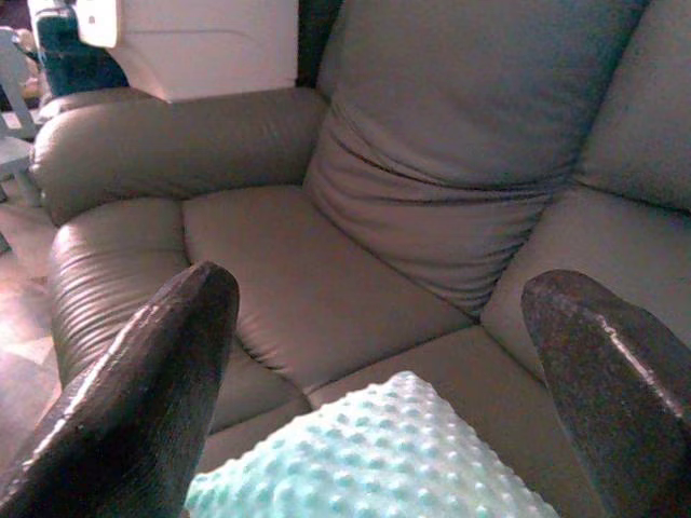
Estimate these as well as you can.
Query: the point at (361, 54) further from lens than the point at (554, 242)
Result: yep
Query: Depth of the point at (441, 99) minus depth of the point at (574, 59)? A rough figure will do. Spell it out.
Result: one hundred seventeen millimetres
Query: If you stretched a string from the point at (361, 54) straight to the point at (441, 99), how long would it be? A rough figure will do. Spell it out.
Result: two hundred twenty-nine millimetres
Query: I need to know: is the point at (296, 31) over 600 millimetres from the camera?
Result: yep
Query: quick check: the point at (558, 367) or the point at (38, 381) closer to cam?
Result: the point at (558, 367)
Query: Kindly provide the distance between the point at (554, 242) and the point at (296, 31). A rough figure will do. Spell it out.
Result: seven hundred ninety-two millimetres
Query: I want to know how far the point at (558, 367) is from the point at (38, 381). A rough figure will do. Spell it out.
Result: one thousand two hundred ninety-one millimetres
